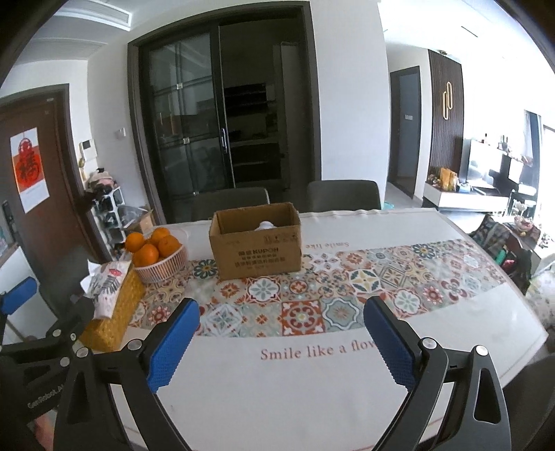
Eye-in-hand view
Width-wise, the open brown cardboard box comes in at 23.0 centimeters.
As the crow flies, the floral-print tissue pack located at (x=108, y=286) to the open brown cardboard box located at (x=256, y=242) is 39.5 centimeters.
